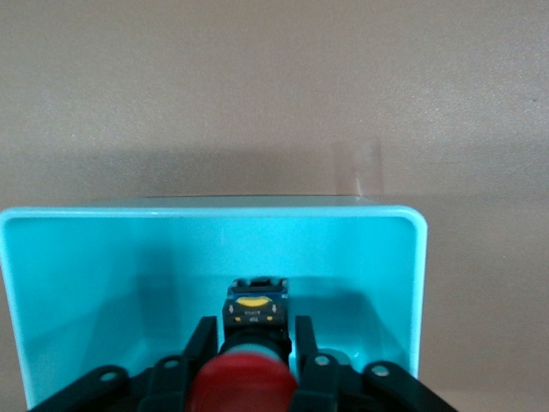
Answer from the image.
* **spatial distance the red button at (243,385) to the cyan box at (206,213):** 0.058 metres
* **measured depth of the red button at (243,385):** 0.104 metres
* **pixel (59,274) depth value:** 0.135 metres
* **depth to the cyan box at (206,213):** 0.117 metres
